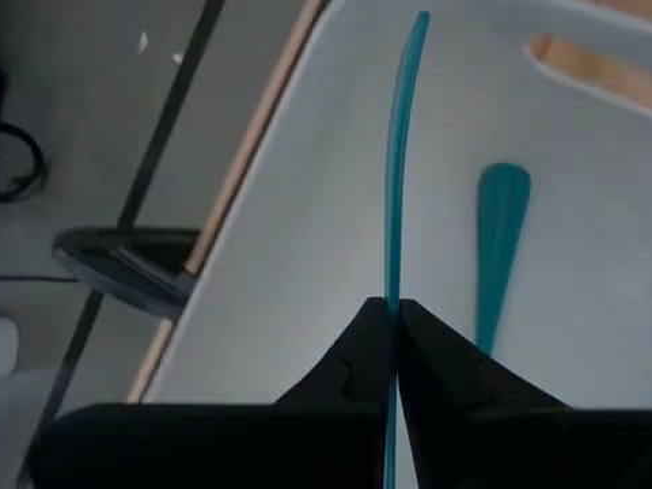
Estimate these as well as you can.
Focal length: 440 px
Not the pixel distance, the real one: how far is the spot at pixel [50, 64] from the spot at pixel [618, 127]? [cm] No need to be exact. About 200 cm.
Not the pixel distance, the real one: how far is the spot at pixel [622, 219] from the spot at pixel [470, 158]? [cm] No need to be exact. About 6 cm.
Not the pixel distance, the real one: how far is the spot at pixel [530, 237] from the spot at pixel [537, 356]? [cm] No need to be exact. About 4 cm.
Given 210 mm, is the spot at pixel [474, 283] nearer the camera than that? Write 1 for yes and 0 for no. 1
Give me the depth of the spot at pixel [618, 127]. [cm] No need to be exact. Looks like 14 cm.
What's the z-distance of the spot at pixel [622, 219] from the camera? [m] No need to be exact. The spot at pixel [622, 219] sits about 0.14 m away.
